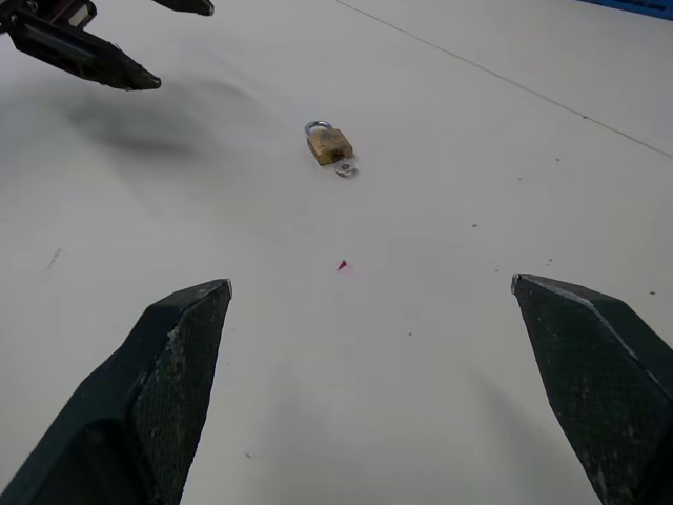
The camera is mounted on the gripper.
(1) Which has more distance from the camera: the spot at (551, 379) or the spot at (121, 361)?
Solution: The spot at (551, 379)
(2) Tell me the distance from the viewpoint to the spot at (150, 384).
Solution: Roughly 6 cm
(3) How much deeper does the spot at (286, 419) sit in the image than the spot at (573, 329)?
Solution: Roughly 6 cm
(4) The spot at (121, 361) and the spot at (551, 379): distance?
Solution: Roughly 8 cm
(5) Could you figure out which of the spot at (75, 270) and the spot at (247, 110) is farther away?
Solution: The spot at (247, 110)
